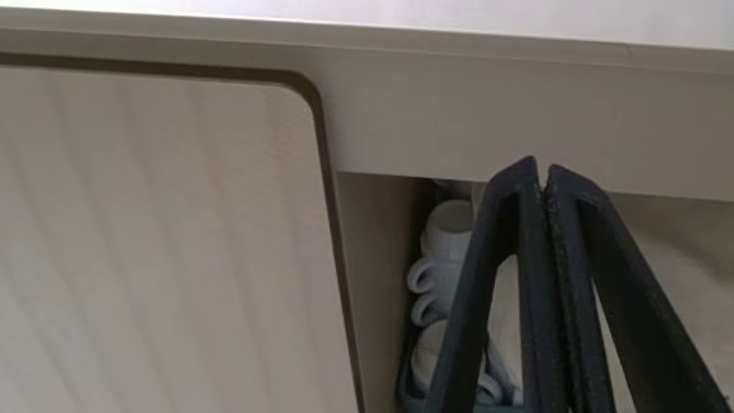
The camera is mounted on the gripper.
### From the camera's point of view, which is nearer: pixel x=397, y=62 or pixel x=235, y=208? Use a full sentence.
Of pixel x=397, y=62 and pixel x=235, y=208, the lower depth value goes to pixel x=397, y=62.

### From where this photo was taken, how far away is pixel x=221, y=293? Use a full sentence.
As far as I can tell, pixel x=221, y=293 is 24.2 inches from the camera.

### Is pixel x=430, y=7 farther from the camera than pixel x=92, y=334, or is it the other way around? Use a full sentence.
Of pixel x=430, y=7 and pixel x=92, y=334, the one farther from the camera is pixel x=92, y=334.

